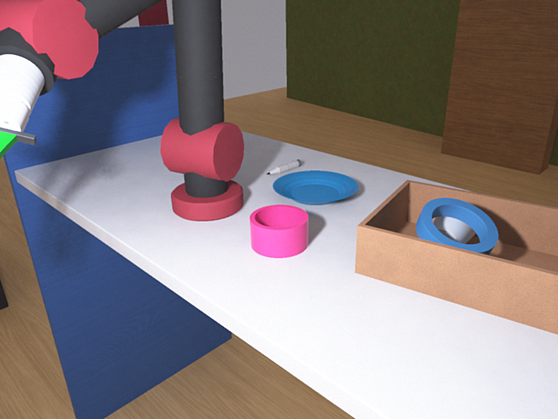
Query: Pixel (x=525, y=300) and the marker at (x=286, y=167): which one is nearer to the camera?
Result: pixel (x=525, y=300)
Query: Pixel (x=124, y=272) and the plate at (x=315, y=186): which one is nearer to the camera?
Result: plate at (x=315, y=186)
Query: Pixel (x=266, y=376) and pixel (x=441, y=195): which one is nearer to the camera?
Result: pixel (x=441, y=195)
Query: Pixel (x=183, y=207) and pixel (x=441, y=213): which one is nearer to the camera?
Result: pixel (x=441, y=213)
Query: depth of pixel (x=232, y=221)
Answer in centimetres. Digits only.
Result: 82.6
Query: Straight-line distance, the marker at (x=286, y=167) to the plate at (x=315, y=186)? Answer in centimetres. Digits only.
Result: 11.5
Query: Q: distance between pixel (x=124, y=272) and pixel (x=183, y=207)? Answer in centimetres. Digits only.
Result: 66.6
Query: Measure how far pixel (x=232, y=221) and pixel (x=525, y=300) are from each other. Answer in centimetres. Digits only.
Result: 47.1
